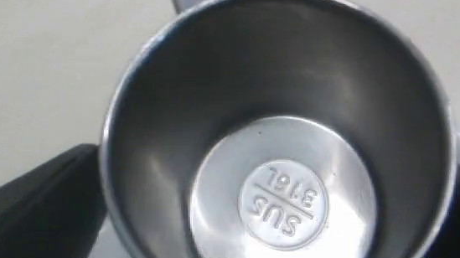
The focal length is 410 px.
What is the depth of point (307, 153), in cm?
12.9
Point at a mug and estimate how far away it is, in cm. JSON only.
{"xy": [280, 154], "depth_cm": 13.0}
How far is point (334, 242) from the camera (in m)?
0.12
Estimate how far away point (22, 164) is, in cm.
18.1
